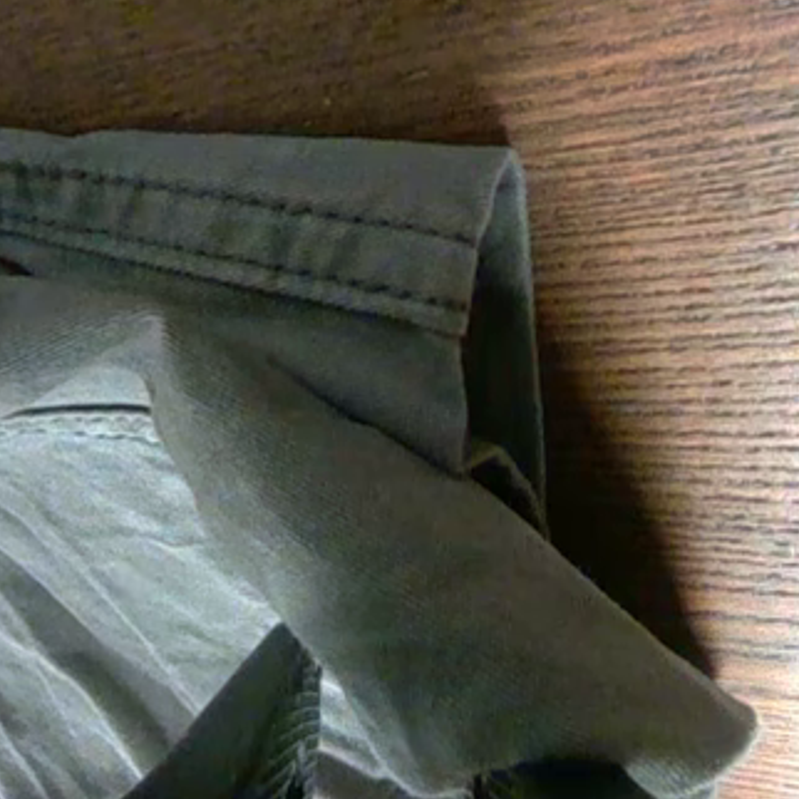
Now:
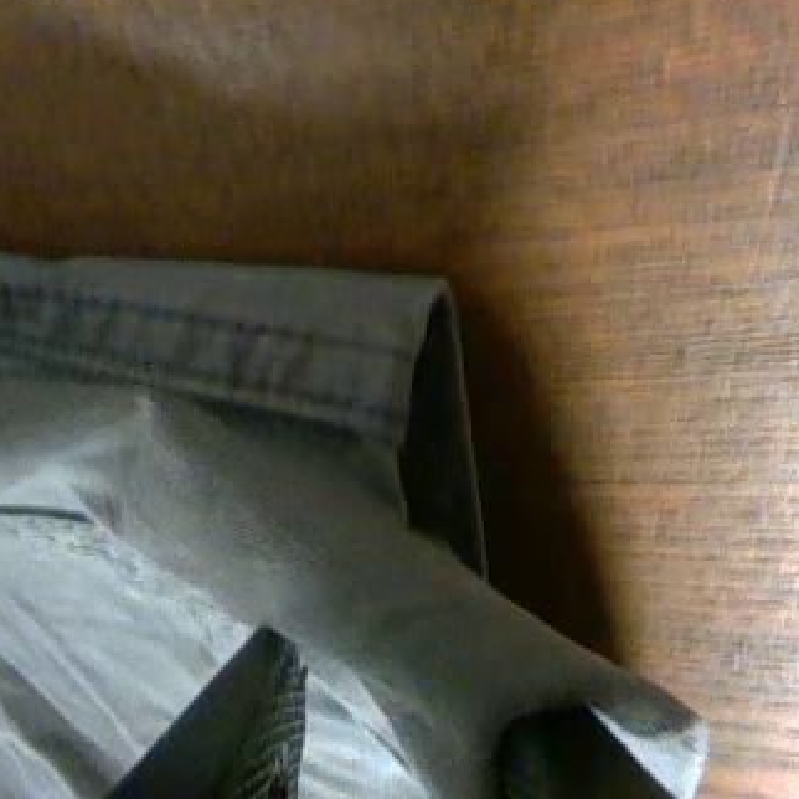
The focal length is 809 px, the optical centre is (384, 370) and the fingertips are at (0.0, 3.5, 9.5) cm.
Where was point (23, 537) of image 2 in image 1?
[50, 435]
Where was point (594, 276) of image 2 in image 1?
[641, 100]
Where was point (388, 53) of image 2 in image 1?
out of view
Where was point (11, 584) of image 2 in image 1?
[37, 492]
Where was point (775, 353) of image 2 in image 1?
out of view
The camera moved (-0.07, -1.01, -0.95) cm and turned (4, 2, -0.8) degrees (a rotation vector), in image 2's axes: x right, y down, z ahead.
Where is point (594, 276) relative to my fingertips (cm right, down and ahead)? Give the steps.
In image 1: (641, 100)
Lens distortion: small
Corrected for the turn = (641, 100) rotated by (-4, -2, 0.8) degrees = (609, 167)
Parallax in y = 167 - 276 = -109 px
Pixels from centre = 167 - 370 = -203 px
Depth = (focal length * move down - pixels from centre * move ahead) / parallax = (809 * (-1.01) - (-203) * (-0.95)) / (-109) = (-817.09 - 192.85) / (-109) = -1009.94 / (-109) = 9.3 cm
Right of the camera = (x - centre x) * depth / focal length = (594 - 384) * 9.3 / 809 = 2.4 cm
Down from the camera = (y - centre y) * depth / focal length = (276 - 370) * 9.3 / 809 = -1.1 cm
Offset = (right, down, depth) - fingertips = (2.4, -1.1, 9.3) - (0.0, 3.5, 9.5) = (2.4, -4.6, -0.2) cm
Would the fingertips close on that exact spot? no
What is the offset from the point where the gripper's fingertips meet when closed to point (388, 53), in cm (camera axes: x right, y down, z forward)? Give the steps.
In image 1: out of view, so can't triangulate
Estimated depth: about 8.5 cm
Right of the camera = (x - centre x) * depth / focal length = (388 - 384) * 8.5 / 809 = 0.0 cm
Down from the camera = (y - centre y) * depth / focal length = (53 - 370) * 8.5 / 809 = -3.3 cm
Offset = (right, down, depth) - fingertips = (0.0, -3.3, 8.5) - (0.0, 3.5, 9.5) = (0.0, -6.8, -1.0) cm
Would the fingertips close on that exact spot? no
